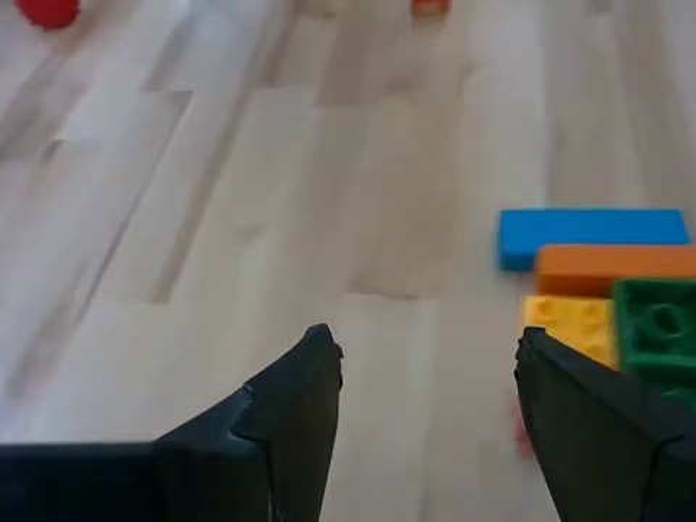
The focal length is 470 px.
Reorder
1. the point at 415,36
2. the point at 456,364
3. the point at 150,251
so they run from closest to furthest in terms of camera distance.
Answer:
the point at 456,364, the point at 150,251, the point at 415,36

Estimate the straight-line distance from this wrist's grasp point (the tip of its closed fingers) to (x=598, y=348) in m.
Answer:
0.085

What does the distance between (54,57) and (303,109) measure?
22.8 cm

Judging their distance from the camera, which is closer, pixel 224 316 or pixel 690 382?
pixel 690 382

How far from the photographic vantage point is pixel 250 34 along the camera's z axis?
0.344 m

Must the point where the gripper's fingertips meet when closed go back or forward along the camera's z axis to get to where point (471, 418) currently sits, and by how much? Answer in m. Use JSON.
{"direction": "forward", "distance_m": 0.068}

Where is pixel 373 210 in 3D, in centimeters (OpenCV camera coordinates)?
(1.3, -2.5, 23.8)

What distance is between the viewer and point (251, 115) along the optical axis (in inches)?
11.67

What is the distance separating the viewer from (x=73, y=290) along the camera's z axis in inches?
9.94

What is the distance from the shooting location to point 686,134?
0.723 ft

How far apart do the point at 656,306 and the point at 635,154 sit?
0.096 m

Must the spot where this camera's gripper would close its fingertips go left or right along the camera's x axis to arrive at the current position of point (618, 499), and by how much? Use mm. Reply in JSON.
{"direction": "right", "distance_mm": 19}

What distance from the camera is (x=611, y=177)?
0.713 ft

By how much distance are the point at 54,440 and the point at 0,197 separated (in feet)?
0.564

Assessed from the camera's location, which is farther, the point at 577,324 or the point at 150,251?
the point at 150,251

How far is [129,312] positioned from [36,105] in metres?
0.210

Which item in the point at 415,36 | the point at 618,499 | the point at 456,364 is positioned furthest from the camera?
the point at 415,36

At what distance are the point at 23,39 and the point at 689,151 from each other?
0.486 metres

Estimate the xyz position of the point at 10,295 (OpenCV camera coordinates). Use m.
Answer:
(-0.177, 0.018, 0.260)

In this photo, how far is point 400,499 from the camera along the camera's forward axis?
0.549ft

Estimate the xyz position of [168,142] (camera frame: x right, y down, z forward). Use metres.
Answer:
(-0.110, -0.073, 0.299)

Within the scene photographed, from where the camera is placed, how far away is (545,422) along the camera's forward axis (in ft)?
0.278

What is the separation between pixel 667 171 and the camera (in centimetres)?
21.2

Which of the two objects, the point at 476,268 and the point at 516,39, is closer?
the point at 476,268

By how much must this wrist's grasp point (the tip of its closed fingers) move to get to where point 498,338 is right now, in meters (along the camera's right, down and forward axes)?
(0.043, 0.012, 0.081)

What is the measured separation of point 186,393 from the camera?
0.208 m

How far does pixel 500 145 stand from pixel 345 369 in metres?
0.141
